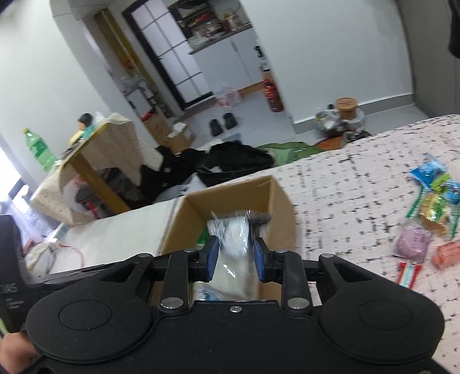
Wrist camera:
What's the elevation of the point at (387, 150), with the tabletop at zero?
It's 0.0 centimetres up.
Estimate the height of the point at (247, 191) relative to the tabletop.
Its height is 8.5 centimetres.
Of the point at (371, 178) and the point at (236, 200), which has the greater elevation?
It's the point at (236, 200).
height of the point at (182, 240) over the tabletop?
Its height is 8.1 centimetres.
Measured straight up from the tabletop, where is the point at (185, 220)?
It's 8.6 centimetres up.
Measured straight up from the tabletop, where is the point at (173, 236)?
Its height is 9.9 centimetres.
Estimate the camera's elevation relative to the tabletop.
The camera is at 27.8 centimetres.
